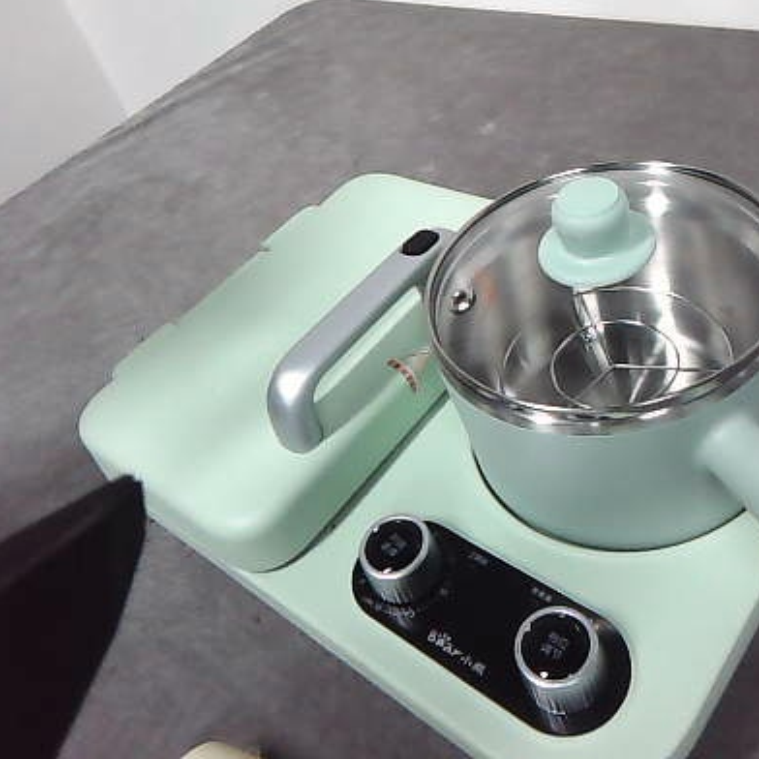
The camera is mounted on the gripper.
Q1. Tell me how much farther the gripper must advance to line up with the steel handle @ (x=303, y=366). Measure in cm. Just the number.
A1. 26.2

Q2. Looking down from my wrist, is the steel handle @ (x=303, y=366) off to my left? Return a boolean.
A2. True

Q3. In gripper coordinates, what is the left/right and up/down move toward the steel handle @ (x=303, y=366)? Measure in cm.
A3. left by 7.3, then down by 10.8

